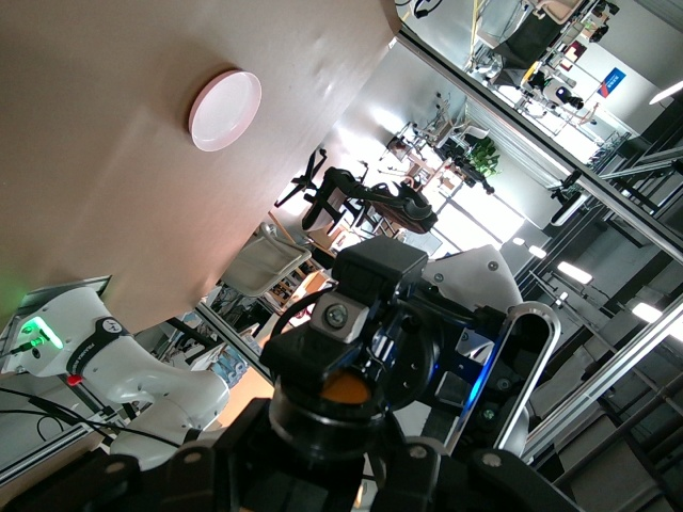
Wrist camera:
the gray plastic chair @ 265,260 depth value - 192.6 cm
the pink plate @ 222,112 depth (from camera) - 82.6 cm
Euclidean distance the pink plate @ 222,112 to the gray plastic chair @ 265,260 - 114.6 cm
